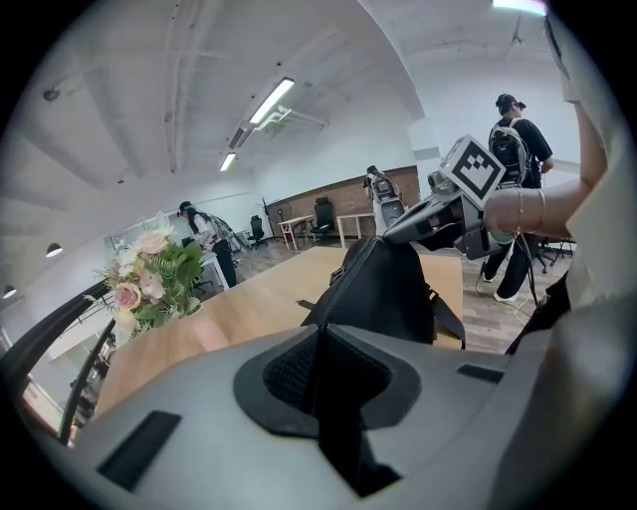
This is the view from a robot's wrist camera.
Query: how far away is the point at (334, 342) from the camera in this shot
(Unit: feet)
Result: Around 0.3 feet
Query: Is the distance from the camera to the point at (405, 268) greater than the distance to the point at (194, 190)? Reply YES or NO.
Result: NO
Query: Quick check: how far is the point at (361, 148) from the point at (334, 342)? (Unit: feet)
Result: Around 11.1 feet
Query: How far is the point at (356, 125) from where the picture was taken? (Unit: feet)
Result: Around 7.8 feet
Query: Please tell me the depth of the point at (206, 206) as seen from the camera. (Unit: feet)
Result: Around 14.4 feet
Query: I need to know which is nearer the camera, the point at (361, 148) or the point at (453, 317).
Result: The point at (453, 317)
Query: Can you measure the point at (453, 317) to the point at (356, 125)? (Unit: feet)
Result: Around 11.4 feet
